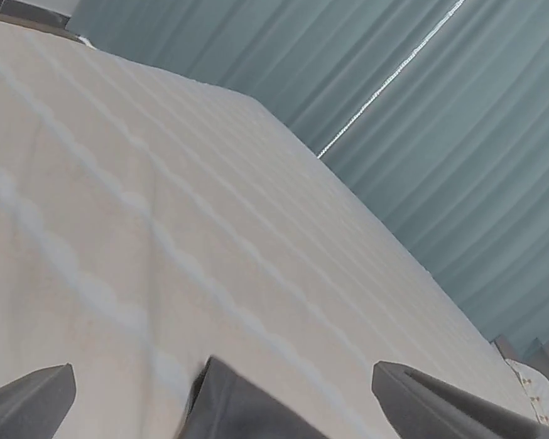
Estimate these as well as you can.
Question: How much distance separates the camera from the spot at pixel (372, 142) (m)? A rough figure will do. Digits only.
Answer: 1.37

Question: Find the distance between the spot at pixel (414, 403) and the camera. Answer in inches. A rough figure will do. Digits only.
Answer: 3

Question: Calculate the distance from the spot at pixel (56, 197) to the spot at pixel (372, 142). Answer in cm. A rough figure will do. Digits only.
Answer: 137

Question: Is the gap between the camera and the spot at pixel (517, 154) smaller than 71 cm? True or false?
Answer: false

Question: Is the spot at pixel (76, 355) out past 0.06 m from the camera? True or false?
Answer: true

